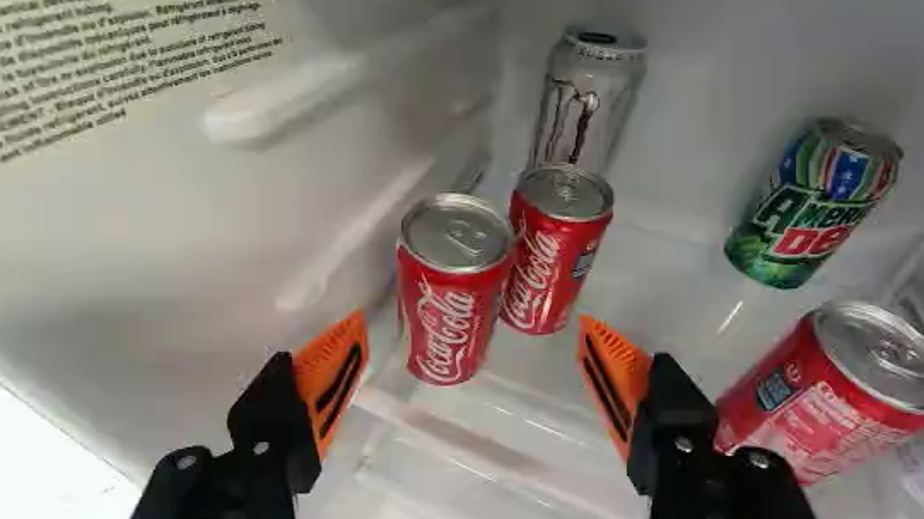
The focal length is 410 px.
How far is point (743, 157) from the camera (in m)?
0.332
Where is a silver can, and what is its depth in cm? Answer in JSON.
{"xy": [588, 110], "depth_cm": 27.0}
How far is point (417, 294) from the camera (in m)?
0.194
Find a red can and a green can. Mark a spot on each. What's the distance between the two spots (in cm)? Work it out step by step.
Red can: pixel (451, 306), depth ≈ 19.1 cm
Green can: pixel (815, 207), depth ≈ 27.8 cm
Offset across the image ≈ 25.2 cm
Depth offset = 27.8 - 19.1 = 8.7 cm
Straight-line distance = sqrt(offset across the image^2 + depth offset^2) = sqrt(25.2^2 + 8.7^2) = 26.7 cm
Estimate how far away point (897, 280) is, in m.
0.336
